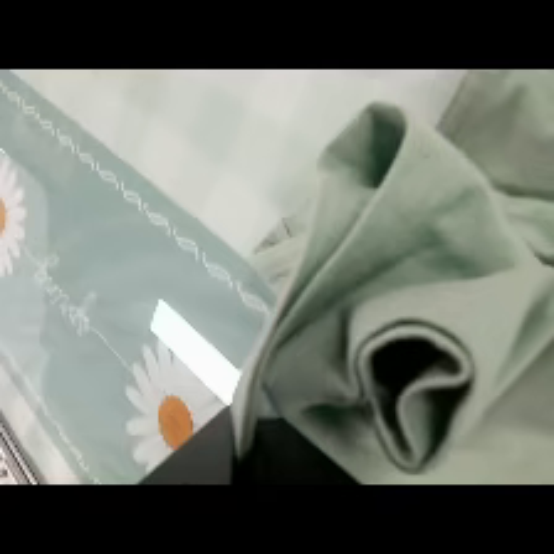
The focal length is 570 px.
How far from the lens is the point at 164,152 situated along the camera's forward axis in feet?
1.311

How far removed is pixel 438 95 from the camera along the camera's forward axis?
256 millimetres

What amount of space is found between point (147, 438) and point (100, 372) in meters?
0.078

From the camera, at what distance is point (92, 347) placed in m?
0.488

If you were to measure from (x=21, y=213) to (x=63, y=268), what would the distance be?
94mm

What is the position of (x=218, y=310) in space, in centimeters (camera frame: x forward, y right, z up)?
(37.2, -1.4, -0.2)

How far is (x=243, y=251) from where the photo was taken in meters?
0.352

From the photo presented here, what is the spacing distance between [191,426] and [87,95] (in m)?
0.281

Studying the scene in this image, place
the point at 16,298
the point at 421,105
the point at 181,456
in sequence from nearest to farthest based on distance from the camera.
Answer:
the point at 181,456 → the point at 421,105 → the point at 16,298

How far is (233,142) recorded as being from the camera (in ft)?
1.144

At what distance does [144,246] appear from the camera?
1.392 ft

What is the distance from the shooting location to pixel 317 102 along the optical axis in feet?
0.987

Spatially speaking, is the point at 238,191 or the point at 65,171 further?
the point at 65,171

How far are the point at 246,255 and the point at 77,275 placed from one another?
0.205 m

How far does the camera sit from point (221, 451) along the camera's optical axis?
0.492 ft

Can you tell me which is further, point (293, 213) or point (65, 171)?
point (65, 171)

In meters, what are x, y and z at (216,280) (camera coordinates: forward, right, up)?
(0.372, -0.016, 0.018)

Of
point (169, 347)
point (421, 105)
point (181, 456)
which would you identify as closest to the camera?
point (181, 456)

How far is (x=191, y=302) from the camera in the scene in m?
0.392

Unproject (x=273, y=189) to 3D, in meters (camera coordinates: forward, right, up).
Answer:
(0.328, 0.019, 0.069)

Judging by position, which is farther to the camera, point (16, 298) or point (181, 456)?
point (16, 298)

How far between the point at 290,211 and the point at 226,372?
0.379ft

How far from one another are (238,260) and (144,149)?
127 mm
